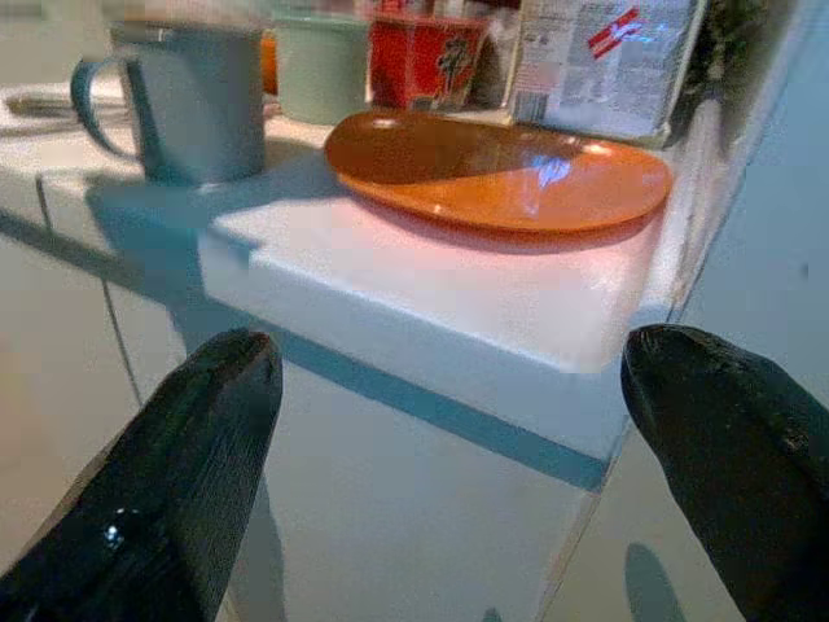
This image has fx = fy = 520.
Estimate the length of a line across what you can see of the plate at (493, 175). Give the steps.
Physical span ≈ 20.1 cm
Opposite edges: (327, 154), (665, 197)
Apparent span = √((665 − 327)² + (197 − 154)²) = 341 px
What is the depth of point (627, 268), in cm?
24.1
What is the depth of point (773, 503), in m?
0.064
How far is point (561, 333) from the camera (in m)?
0.195
